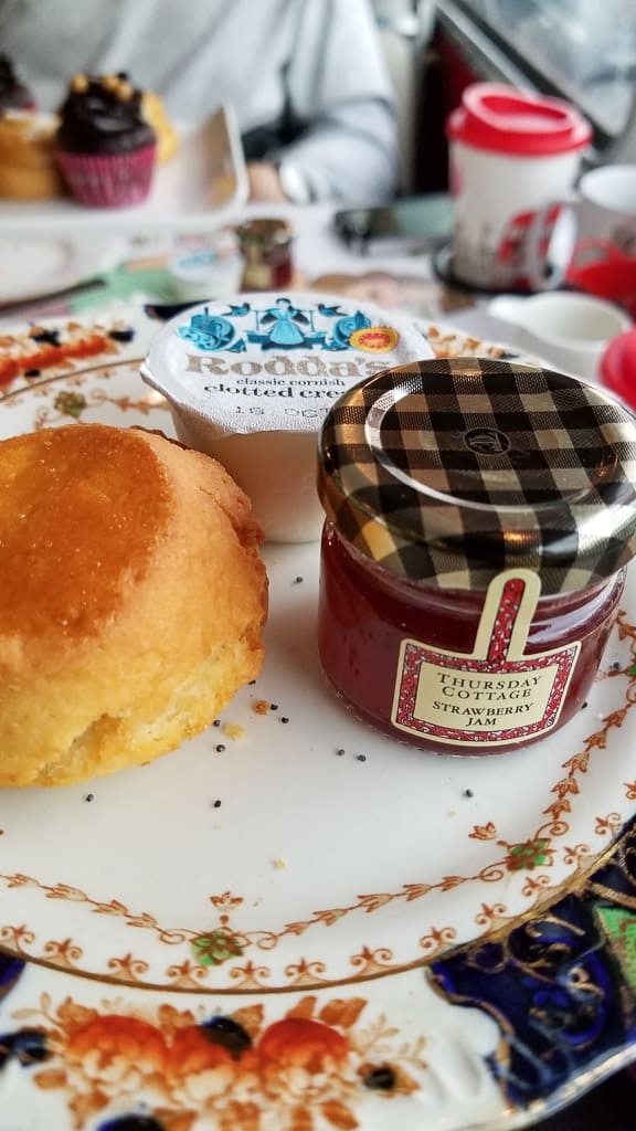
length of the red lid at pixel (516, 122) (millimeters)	83
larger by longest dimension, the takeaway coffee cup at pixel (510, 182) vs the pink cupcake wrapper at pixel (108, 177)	takeaway coffee cup
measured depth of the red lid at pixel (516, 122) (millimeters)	807
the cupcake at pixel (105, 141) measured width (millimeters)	65
